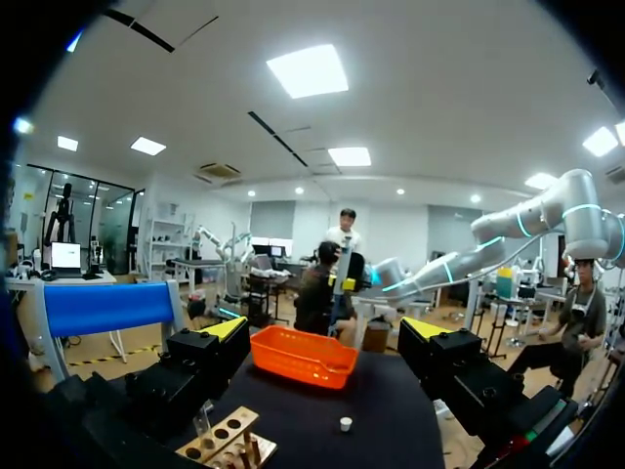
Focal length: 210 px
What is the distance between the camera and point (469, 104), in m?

1.32m.

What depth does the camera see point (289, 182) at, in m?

4.26m.

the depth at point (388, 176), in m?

3.64m.

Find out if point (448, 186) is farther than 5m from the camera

No.

